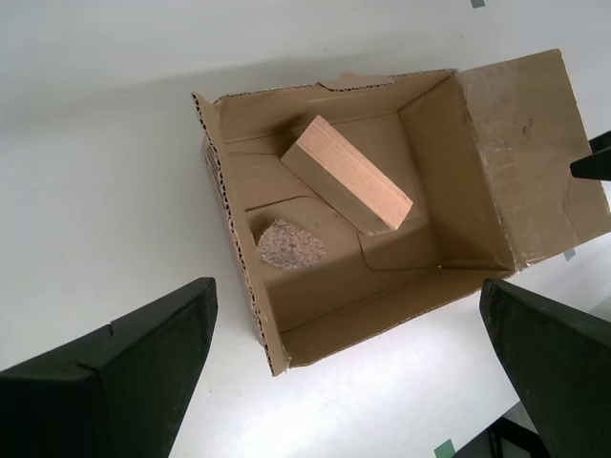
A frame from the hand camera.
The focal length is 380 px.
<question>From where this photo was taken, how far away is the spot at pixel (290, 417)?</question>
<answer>Approx. 37.9 centimetres.</answer>
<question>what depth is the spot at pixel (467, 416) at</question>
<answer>Approx. 45.5 centimetres.</answer>
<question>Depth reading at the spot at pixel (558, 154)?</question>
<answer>Approx. 31.2 centimetres.</answer>
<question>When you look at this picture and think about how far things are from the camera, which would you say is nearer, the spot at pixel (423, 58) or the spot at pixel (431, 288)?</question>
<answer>The spot at pixel (431, 288).</answer>
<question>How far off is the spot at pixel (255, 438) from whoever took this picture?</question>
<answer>Approx. 36.5 centimetres.</answer>
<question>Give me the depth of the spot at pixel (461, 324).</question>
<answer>Approx. 46.3 centimetres.</answer>
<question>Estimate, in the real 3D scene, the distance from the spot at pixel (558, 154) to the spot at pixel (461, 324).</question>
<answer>Approx. 23.6 centimetres.</answer>
